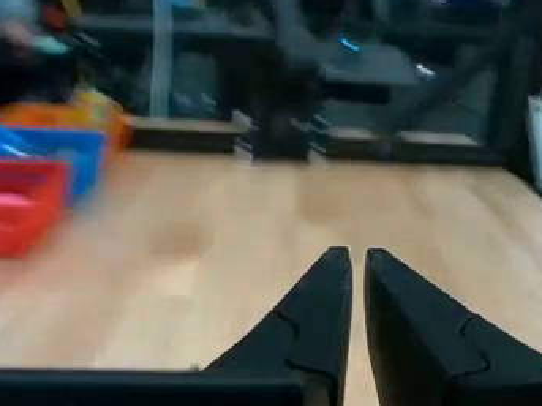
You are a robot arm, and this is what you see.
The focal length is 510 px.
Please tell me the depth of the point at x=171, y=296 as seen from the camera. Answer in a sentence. It's roughly 42.5 cm from the lens.
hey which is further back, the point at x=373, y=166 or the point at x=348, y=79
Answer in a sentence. The point at x=348, y=79 is further.
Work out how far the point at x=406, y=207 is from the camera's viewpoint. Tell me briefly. Roughly 61.1 cm from the viewpoint.
